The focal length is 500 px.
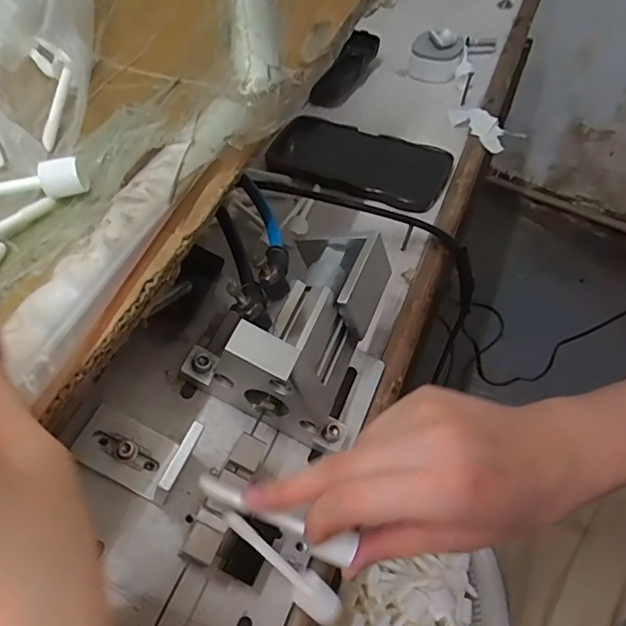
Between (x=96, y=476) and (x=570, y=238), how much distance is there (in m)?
1.477

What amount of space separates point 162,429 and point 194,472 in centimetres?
3.1

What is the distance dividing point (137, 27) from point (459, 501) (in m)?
0.361

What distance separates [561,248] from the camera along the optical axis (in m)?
1.460

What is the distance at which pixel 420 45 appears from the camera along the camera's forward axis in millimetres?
600

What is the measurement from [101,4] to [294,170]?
0.202 meters

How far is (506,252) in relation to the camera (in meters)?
1.446

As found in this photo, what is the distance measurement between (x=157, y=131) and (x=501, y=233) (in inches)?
53.02

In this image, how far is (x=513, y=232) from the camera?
149.7 centimetres

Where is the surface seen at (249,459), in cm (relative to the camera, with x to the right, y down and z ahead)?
(-3.9, 9.0, 29.4)

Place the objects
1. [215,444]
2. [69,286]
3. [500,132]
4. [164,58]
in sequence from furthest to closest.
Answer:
[500,132] → [164,58] → [215,444] → [69,286]

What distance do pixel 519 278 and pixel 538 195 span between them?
0.810ft

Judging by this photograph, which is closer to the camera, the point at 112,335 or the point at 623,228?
the point at 112,335

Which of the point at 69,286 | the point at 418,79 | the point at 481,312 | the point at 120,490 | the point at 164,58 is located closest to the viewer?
the point at 69,286

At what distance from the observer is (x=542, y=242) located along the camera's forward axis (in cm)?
148.2

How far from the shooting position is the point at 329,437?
0.301 meters

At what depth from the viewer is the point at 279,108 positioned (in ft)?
0.960

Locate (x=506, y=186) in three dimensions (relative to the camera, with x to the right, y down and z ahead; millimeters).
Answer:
(530, -340, 1502)

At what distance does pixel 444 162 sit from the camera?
0.509 meters

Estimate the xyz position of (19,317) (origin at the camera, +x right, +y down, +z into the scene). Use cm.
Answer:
(-12.1, 0.2, 19.6)

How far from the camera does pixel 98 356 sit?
0.673ft

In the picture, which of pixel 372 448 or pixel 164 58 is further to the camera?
pixel 164 58

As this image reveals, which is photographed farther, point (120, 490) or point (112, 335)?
point (120, 490)
